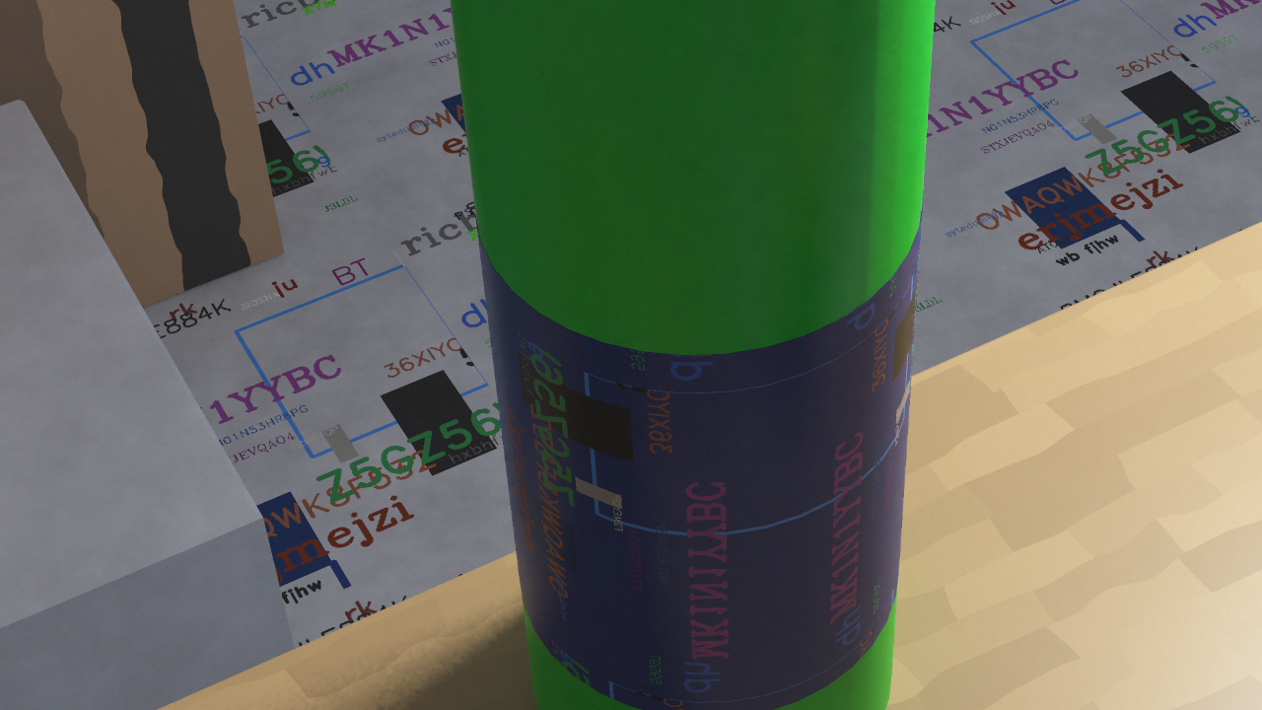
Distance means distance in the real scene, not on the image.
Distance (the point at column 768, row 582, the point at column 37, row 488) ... 110.1 centimetres.
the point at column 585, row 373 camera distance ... 44.6 centimetres.
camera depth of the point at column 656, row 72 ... 38.7 centimetres.
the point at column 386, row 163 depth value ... 209.5 centimetres.
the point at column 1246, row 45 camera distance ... 215.9 centimetres.
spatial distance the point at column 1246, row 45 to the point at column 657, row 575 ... 179.8 centimetres.
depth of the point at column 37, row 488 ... 150.7 centimetres.
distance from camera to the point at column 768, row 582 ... 48.5 centimetres.
